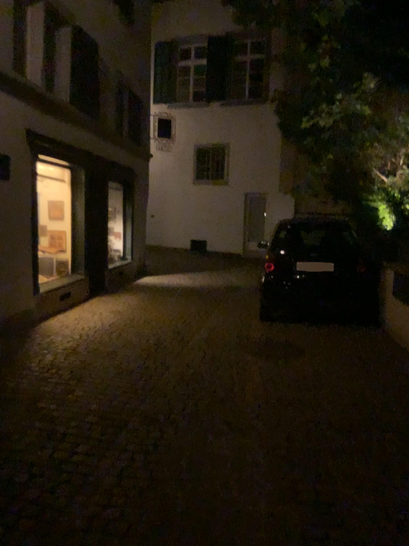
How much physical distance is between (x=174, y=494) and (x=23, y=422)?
4.50 ft

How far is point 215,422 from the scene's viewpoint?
3.41 metres

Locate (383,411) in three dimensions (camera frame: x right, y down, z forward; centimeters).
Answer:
(142, 114, 364)

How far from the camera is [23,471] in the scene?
106 inches

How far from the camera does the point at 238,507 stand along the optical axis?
241 cm

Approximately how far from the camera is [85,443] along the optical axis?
305cm

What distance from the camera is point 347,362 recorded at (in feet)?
15.4

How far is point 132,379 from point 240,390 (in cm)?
101

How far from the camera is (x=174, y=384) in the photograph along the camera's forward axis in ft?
13.8

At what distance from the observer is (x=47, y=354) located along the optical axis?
4715 millimetres

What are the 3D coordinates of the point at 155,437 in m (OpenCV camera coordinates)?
(-0.33, 1.17, 3.18)

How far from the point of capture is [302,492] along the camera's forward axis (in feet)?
8.32

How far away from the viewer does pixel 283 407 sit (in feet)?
12.2

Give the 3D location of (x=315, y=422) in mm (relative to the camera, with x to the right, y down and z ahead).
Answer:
(837, 1163, 3455)
